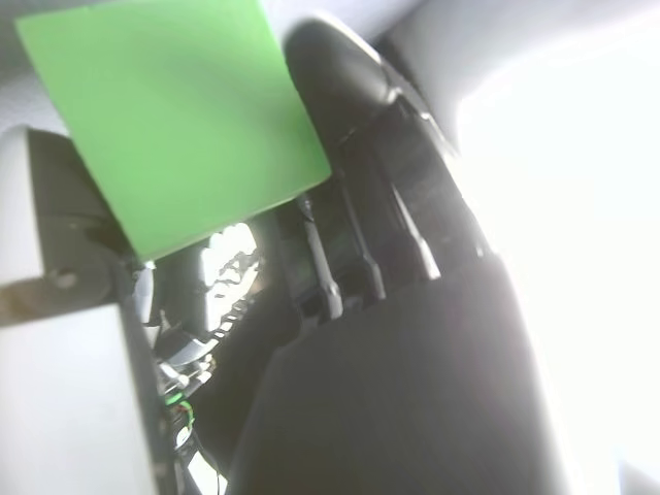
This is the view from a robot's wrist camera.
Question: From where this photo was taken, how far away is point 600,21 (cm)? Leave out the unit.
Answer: 26.4

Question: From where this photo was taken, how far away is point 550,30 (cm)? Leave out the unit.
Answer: 29.6

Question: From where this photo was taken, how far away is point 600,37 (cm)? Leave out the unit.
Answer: 27.3

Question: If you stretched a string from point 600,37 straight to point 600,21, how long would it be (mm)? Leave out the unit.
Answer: 13

